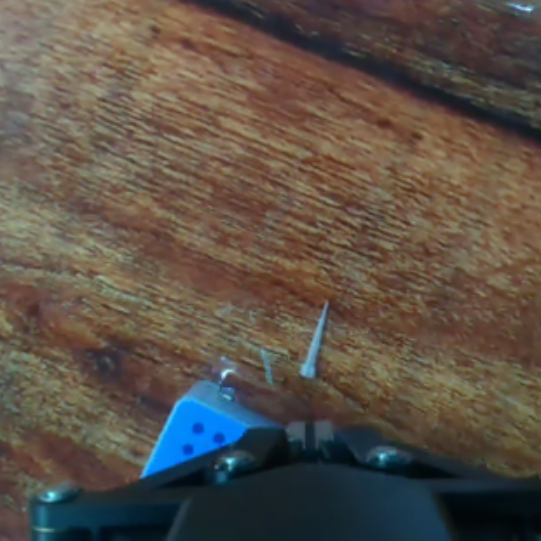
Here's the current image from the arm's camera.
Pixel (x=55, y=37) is zero centimetres above the table.
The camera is thirty-three centimetres above the table.
